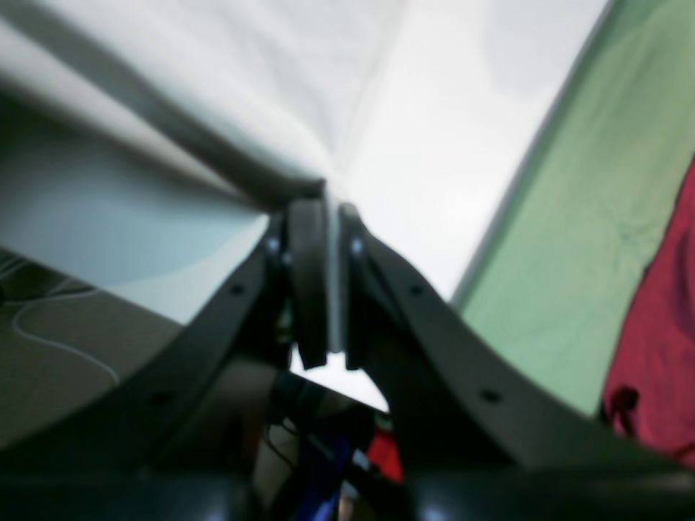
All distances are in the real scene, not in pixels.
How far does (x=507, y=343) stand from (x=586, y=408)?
0.442 ft

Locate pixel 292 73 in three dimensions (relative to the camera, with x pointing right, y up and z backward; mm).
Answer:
(-27, 92, -193)

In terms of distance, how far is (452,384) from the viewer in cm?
6.0

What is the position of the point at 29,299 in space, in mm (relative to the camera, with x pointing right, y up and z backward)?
(-612, -76, -731)

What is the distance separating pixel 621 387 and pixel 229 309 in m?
0.429

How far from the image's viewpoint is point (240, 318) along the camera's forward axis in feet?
0.242

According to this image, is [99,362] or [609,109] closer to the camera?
[609,109]

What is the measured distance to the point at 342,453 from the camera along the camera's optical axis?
0.287m

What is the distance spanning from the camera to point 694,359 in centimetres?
45.0

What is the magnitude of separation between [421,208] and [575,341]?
0.198 metres

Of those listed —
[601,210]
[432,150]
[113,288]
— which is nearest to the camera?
[113,288]

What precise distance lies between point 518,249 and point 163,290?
0.758 ft

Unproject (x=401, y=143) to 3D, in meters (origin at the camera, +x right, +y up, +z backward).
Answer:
(0.031, 0.067, -0.231)

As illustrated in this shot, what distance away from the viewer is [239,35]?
17.9cm

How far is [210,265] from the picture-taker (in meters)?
0.187

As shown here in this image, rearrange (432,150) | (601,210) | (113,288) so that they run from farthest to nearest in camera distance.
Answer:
(601,210) → (432,150) → (113,288)

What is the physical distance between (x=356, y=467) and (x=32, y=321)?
0.772 metres

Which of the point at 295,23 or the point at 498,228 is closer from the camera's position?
the point at 295,23

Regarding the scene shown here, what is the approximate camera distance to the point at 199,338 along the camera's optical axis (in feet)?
0.227

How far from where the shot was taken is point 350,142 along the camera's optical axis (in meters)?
0.214

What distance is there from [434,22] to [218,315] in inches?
8.88

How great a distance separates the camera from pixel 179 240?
0.179 m

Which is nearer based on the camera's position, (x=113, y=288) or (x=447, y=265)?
(x=113, y=288)
